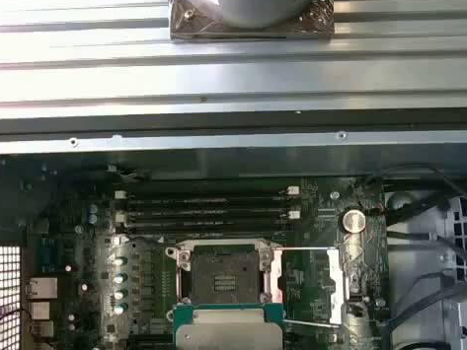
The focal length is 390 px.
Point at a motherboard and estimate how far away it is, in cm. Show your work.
Pixel: (124, 249)
Edges: (28, 290), (387, 289)
Apparent size = sqrt((387 - 28)^2 + (290 - 289)^2) = 359 px
Physical size: about 30.2 cm
Distance from the camera = focal length * physical size / apparent size = 390 * 30.2 / 359 = 32.8 cm
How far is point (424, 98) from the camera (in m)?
0.368
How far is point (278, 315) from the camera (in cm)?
16.3
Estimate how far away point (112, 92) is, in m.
0.381
